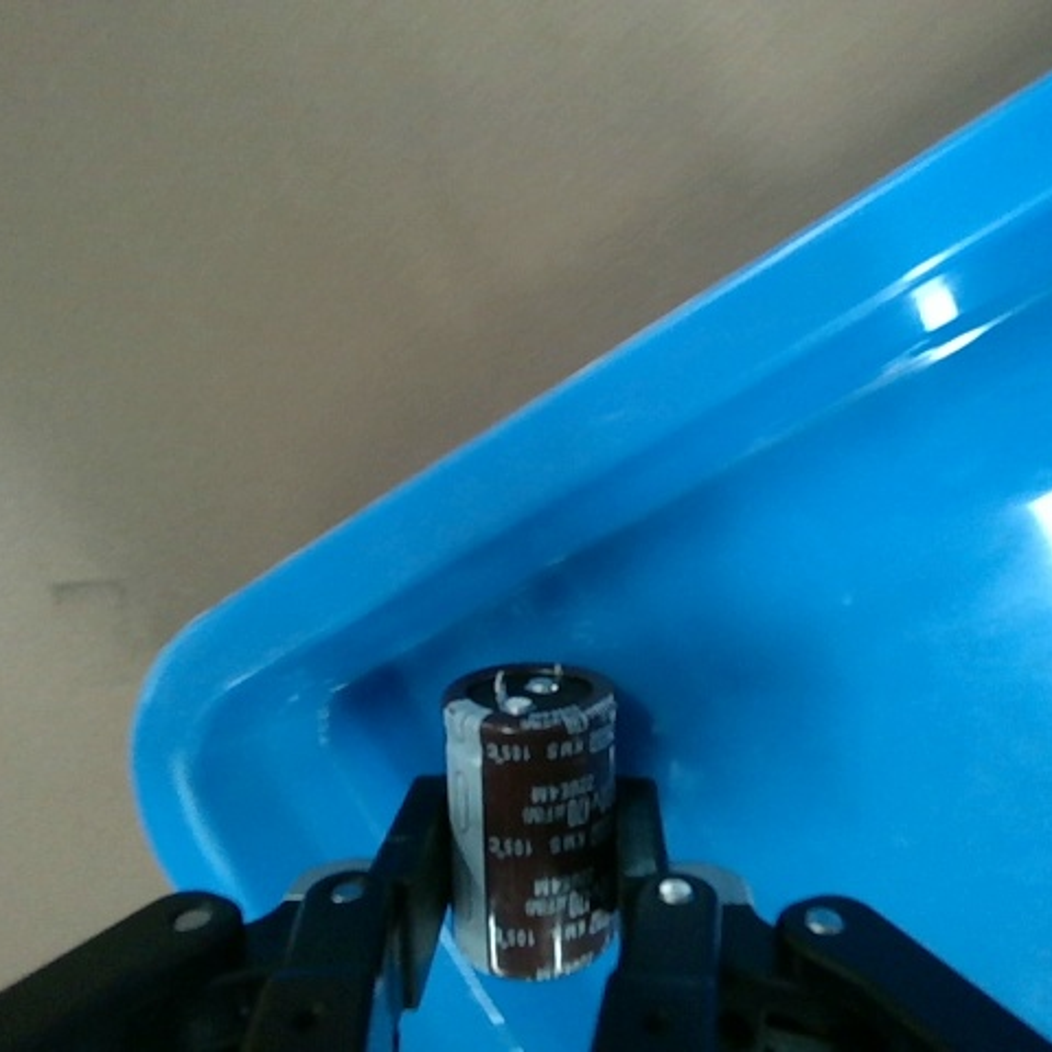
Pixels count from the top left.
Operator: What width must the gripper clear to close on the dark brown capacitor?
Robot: Approximately 28mm.
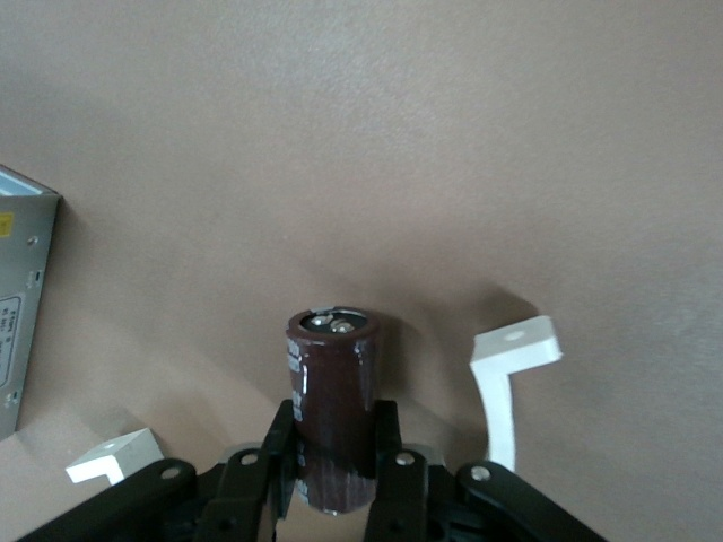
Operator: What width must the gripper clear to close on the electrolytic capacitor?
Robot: Approximately 25mm.
